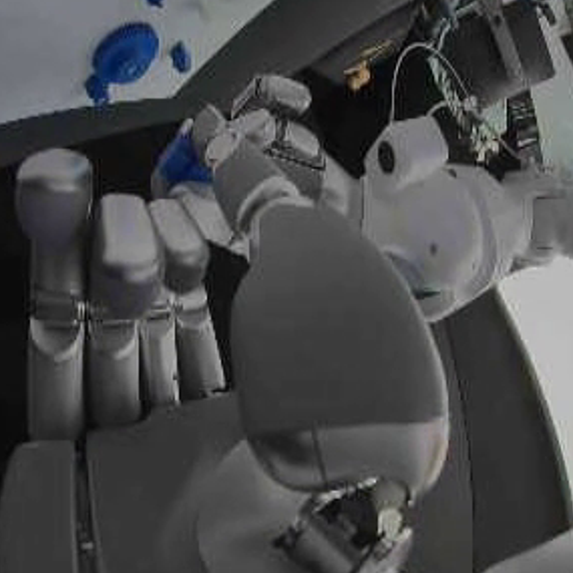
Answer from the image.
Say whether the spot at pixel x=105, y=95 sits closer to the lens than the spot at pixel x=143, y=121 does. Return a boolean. True
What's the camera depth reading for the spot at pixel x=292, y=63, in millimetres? 512 mm.
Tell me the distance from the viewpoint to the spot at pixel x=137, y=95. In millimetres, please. 251 mm.
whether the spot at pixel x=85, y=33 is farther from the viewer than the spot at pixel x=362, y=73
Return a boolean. False
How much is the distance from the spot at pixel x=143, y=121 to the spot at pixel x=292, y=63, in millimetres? 348 mm.
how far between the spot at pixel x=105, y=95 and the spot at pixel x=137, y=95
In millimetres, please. 89 mm.
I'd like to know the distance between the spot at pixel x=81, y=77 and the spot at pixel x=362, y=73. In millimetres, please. 2007 mm.
